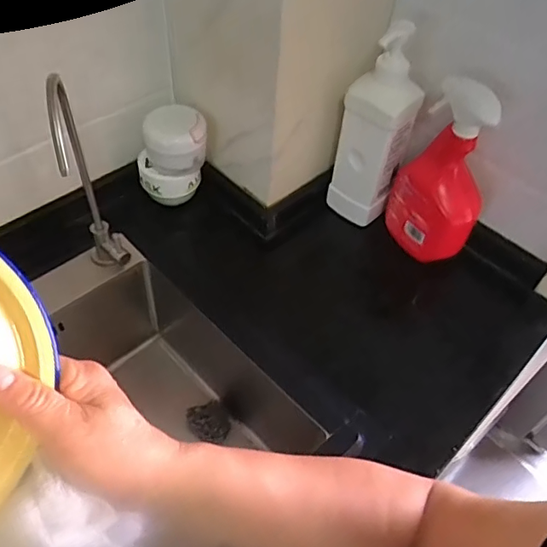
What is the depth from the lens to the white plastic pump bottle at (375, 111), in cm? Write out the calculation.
Edge pixels: (410, 20), (341, 216)
True size across the line of sight: about 27.5 cm
Size in pixels = sqrt((410 - 341)^2 + (216 - 20)^2) = 208 px
Focal length: about 530 px
Distance from the camera = focal length * true size / size in pixels = 530 * 27.5 / 208 = 70.1 cm
